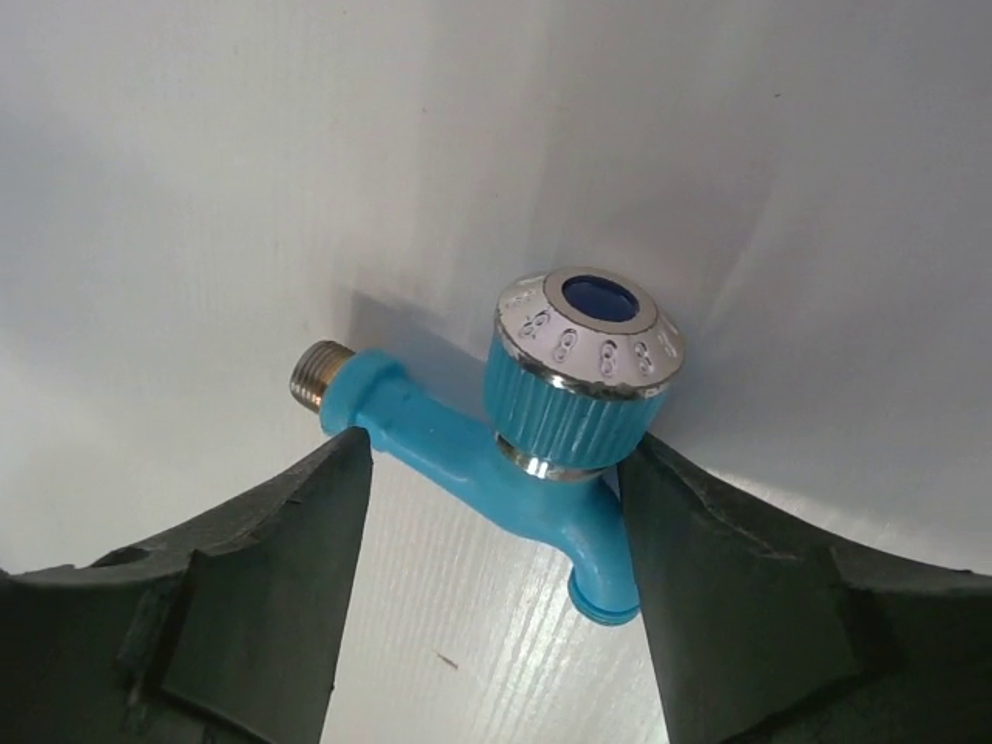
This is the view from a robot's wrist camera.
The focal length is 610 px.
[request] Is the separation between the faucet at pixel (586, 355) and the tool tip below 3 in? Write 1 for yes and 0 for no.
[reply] 1
